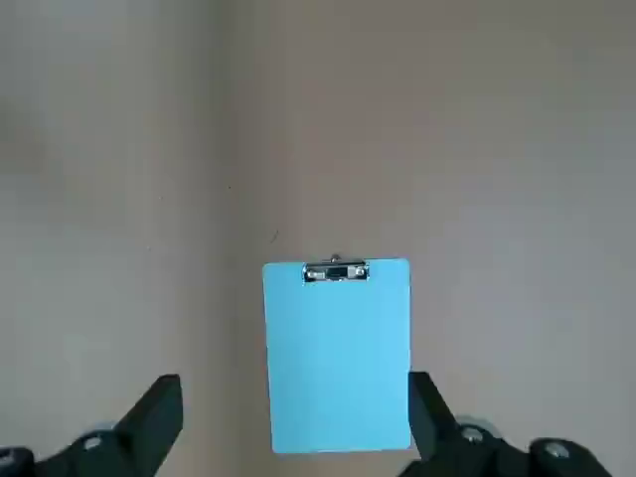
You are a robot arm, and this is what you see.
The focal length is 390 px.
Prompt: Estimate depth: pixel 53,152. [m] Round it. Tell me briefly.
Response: Somewhere near 0.57m.

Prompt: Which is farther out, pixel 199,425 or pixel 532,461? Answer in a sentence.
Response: Pixel 199,425, it's more distant.

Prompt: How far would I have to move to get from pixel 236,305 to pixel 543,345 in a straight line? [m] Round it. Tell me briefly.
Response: Around 0.48m.

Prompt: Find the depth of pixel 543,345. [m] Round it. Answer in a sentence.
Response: It's roughly 0.59m from the lens.

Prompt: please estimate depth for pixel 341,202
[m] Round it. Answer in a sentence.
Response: It's 0.58m away.

